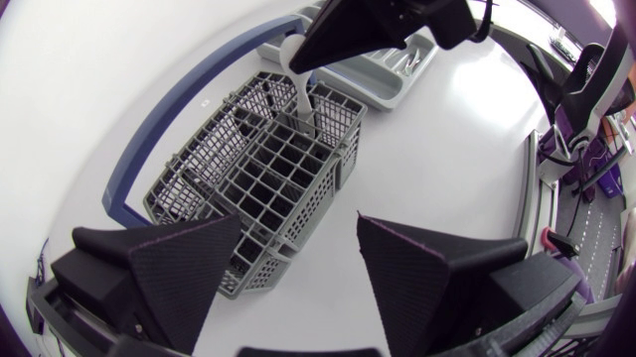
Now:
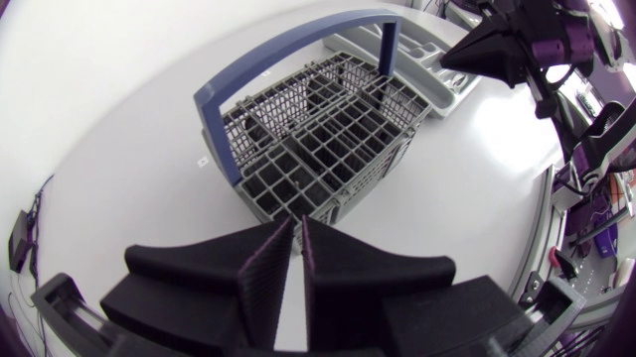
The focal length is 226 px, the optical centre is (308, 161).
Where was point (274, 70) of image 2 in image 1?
[214, 96]
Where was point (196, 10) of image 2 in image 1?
[134, 53]
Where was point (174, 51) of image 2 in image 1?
[124, 98]
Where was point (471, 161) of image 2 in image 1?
[433, 149]
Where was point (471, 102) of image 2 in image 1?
[428, 78]
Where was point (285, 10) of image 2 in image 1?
[224, 26]
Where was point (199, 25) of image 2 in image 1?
[140, 66]
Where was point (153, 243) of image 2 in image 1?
hidden
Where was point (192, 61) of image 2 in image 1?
[142, 105]
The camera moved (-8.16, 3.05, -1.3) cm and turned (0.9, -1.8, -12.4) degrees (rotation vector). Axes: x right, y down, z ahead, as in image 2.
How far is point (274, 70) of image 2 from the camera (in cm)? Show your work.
Match in image 1: (214, 96)
Lens distortion: too large to triangulate
Estimated depth ≈ 45.5 cm
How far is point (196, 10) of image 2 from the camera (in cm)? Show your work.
Match in image 1: (134, 53)
Lens distortion: too large to triangulate
Estimated depth ≈ 45.3 cm
